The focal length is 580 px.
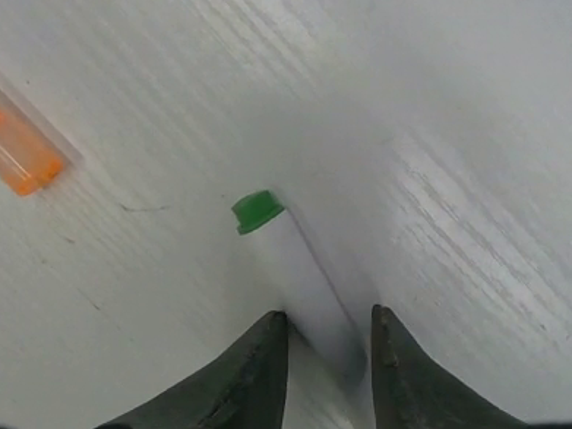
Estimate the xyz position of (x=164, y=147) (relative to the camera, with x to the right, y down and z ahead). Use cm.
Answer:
(-2.9, -1.6, 14.4)

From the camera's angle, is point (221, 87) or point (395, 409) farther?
point (221, 87)

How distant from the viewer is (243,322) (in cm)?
15.2

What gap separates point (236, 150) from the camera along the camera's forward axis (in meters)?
0.143

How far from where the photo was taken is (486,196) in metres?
0.142

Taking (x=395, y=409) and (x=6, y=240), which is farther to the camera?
(x=6, y=240)

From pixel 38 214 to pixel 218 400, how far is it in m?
0.085

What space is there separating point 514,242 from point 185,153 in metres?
0.086

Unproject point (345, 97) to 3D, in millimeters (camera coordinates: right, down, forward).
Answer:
(14, -28, 139)

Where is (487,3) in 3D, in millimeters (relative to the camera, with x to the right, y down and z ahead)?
(47, -49, 133)

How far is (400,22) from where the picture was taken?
0.443ft

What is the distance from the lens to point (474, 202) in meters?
0.142

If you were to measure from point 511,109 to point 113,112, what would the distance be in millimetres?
95

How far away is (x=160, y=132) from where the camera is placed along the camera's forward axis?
5.65 inches

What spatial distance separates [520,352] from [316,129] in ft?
0.264

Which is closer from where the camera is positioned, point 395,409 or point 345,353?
point 395,409

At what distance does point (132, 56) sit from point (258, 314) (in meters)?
0.069

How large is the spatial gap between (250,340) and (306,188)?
44 millimetres

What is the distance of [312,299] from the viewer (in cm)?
14.9

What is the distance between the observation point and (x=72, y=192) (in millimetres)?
148

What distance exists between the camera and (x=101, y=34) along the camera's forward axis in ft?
0.458
